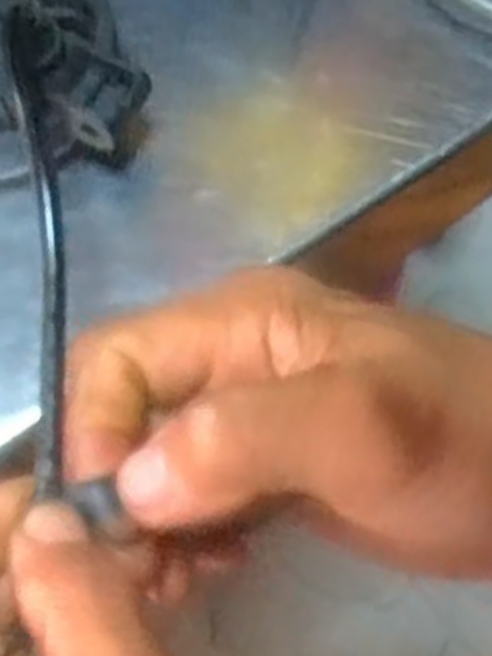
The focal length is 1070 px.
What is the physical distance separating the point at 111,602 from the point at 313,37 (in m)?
0.195

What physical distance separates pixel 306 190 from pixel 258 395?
0.349ft

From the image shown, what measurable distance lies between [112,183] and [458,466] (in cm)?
13.9

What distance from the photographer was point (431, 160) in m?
0.317

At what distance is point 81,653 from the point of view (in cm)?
19.9

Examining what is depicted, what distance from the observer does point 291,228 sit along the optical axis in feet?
1.004

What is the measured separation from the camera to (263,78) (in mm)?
327

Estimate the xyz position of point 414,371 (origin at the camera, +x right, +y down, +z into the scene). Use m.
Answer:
(0.035, 0.009, 0.228)

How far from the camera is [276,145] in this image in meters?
0.315

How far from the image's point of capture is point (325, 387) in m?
0.223

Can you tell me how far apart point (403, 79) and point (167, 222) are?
87 mm

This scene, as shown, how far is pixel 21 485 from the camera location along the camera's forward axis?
233mm

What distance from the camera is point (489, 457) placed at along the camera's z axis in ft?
0.746

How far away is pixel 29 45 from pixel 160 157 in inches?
2.02

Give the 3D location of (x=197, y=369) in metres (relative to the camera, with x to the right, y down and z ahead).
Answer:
(-0.011, 0.009, 0.248)

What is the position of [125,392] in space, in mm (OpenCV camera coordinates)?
(-28, 15, 244)

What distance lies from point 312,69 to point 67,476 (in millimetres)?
156

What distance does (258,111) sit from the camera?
321 millimetres

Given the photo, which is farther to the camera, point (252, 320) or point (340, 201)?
point (340, 201)
